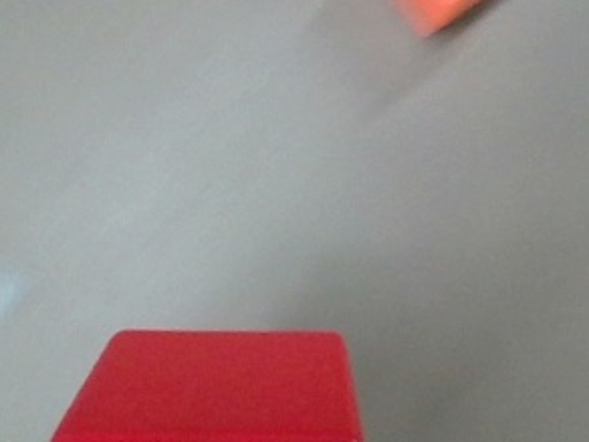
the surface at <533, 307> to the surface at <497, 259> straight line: 27 mm
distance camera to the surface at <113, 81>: 341 mm
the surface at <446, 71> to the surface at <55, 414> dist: 229 mm
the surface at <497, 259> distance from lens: 351 mm
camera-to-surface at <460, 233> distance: 351 mm
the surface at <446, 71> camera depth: 354 mm
